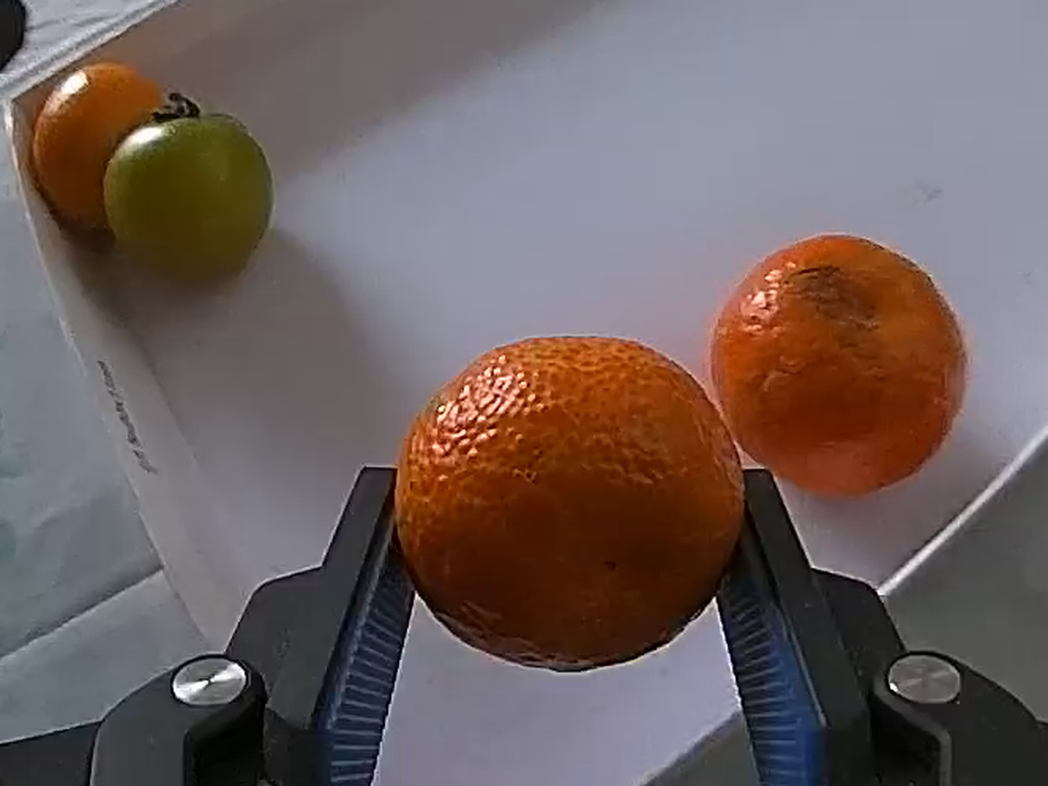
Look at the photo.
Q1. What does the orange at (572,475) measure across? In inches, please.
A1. The orange at (572,475) is roughly 1.5 in across.

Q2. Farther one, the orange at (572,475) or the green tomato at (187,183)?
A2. Measured from the camera, the farther of the orange at (572,475) and the green tomato at (187,183) is the green tomato.

